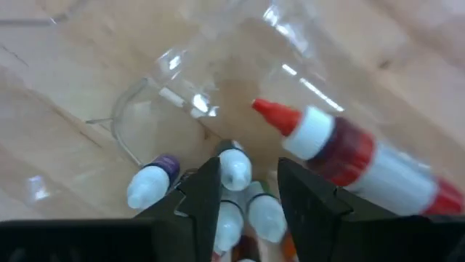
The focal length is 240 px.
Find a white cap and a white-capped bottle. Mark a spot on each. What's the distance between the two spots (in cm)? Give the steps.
White cap: pixel (304, 143), depth ≈ 11.9 cm
White-capped bottle: pixel (236, 164), depth ≈ 11.5 cm
Difference in the image plane ≈ 3.6 cm
Depth difference = 11.9 − 11.5 = 0.4 cm
Total distance = √(difference in the image plane² + depth difference²) = √(3.6² + 0.4²) = 3.6 cm
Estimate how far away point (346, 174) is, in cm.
11.8
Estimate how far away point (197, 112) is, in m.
0.150
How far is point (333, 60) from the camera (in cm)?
14.6
